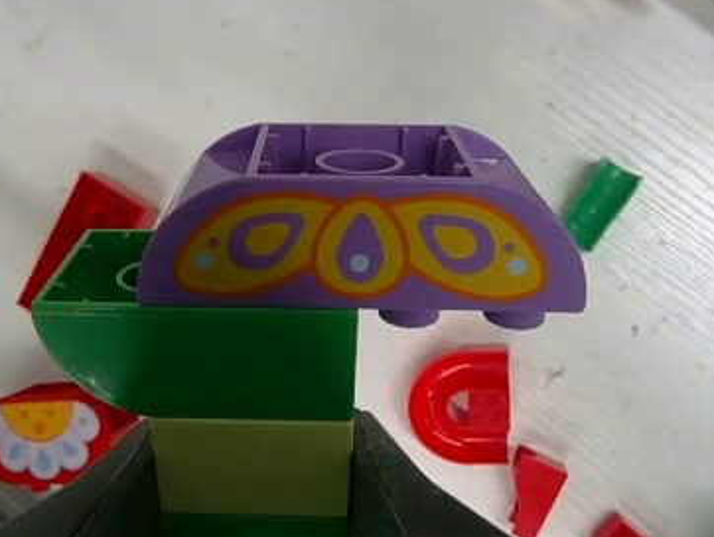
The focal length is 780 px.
| range to the surface at x=174, y=336 | 111 mm |
| the surface at x=107, y=97 depth value | 329 mm |
| closer one (the surface at x=484, y=16, the surface at x=304, y=281) | the surface at x=304, y=281 |
| the surface at x=498, y=64 observed depth | 313 mm |
| camera depth of the surface at x=131, y=216 | 310 mm |
| range to the surface at x=584, y=500 | 317 mm |
